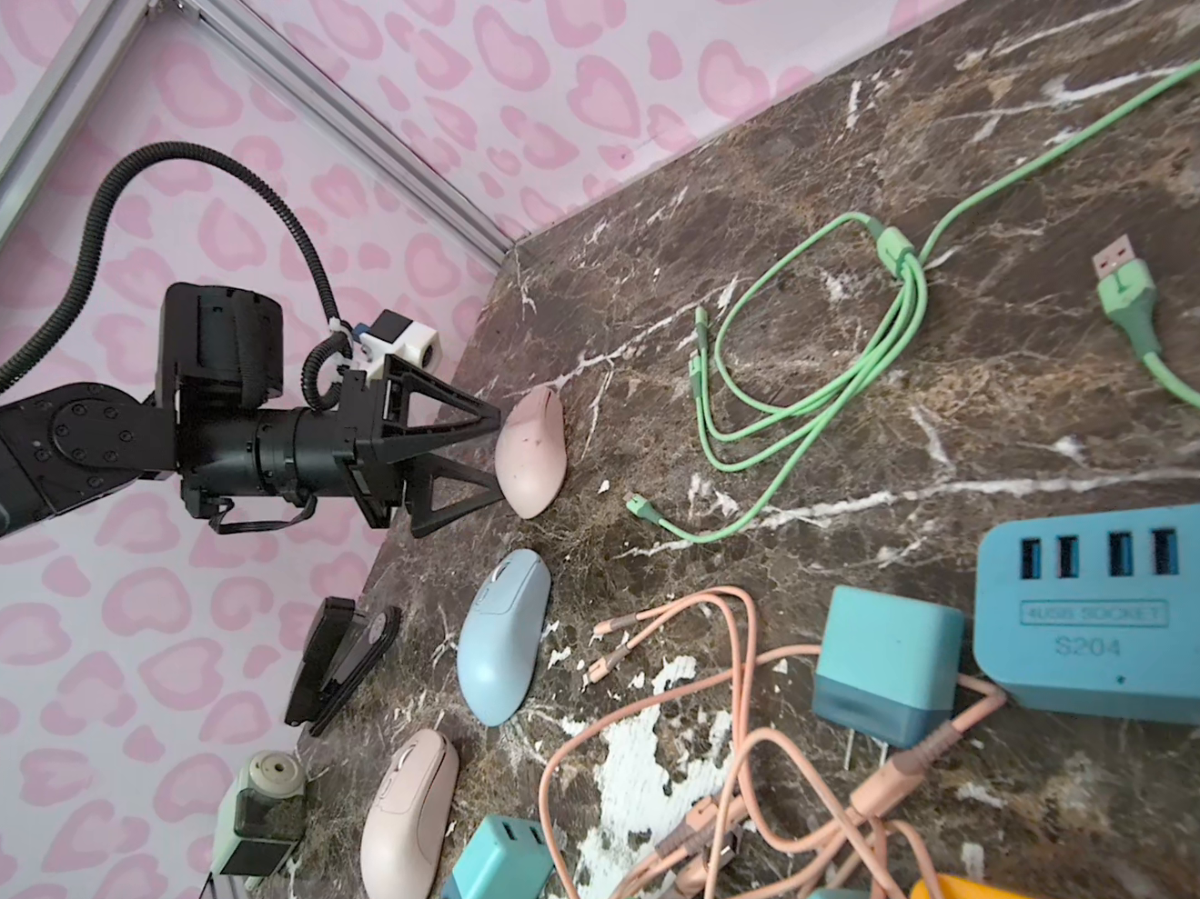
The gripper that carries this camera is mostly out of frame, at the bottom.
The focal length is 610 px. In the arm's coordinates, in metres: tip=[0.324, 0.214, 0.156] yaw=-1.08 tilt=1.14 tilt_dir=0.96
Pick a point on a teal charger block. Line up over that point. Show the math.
Teal charger block: at (889, 646)
Going straight down, the gripper lands at: (935, 877)
Offset right in the picture ≈ -0.005 m
Offset up in the picture ≈ 0.065 m
Picture right, in the arm's axes = (cos(yaw), sin(yaw)) = (cos(-1.08), sin(-1.08)) = (0.471, -0.882)
Picture up, in the arm's axes = (-sin(yaw), cos(yaw)) = (0.882, 0.471)
Move = offset right × picture right + offset up × picture up = -0.005 × (0.471, -0.882) + 0.065 × (0.882, 0.471) = (0.055, 0.035) m
Target = tip + move = (0.324, 0.214) + (0.055, 0.035) = (0.379, 0.249) m
Length of the move = √(0.055² + 0.035²) = 0.065 m
Lined up to begin with (within 0.02 m)? 0.065 ≥ 0.02, so no
